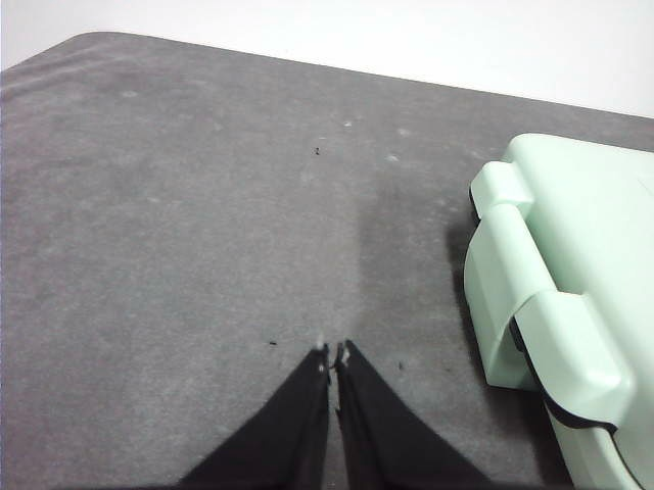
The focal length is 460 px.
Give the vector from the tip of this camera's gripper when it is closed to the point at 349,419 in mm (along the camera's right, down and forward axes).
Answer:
(2, 8, -22)

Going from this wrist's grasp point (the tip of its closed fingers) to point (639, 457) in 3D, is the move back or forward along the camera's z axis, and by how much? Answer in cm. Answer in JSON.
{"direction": "forward", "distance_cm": 3.9}

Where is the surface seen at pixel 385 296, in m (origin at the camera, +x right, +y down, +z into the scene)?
(0.033, 0.033, 0.303)

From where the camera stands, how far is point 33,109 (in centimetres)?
44.1

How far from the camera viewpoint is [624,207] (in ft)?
0.832

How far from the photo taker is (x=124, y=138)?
1.377 feet

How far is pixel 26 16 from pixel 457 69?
24.25 inches

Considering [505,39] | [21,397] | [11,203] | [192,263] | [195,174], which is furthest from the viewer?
[505,39]

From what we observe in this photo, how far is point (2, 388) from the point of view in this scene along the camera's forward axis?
0.713 feet

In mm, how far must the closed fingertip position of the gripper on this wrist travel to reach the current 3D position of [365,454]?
41

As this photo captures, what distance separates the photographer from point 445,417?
0.238 m

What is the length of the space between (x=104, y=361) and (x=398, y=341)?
0.520ft

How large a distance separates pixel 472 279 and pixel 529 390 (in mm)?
71

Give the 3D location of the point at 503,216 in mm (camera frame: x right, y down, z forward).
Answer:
(94, -16, 260)

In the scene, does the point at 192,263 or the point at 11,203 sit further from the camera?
the point at 11,203

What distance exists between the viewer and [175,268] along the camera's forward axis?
0.974ft

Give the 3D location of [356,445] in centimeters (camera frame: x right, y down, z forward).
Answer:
(0.4, 4.1, 9.6)

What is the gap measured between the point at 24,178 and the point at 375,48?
483 mm

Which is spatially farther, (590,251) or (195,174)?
(195,174)

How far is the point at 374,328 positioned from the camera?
0.919 feet

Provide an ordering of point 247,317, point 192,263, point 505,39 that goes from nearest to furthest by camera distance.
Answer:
1. point 247,317
2. point 192,263
3. point 505,39

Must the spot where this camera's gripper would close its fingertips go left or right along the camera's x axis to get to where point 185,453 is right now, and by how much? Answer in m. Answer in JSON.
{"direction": "left", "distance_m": 0.067}

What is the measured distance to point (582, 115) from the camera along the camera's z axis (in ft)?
2.149

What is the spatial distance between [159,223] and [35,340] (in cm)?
11.5

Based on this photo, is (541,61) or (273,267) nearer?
(273,267)

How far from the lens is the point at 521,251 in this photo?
0.233m

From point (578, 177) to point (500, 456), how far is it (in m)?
0.166
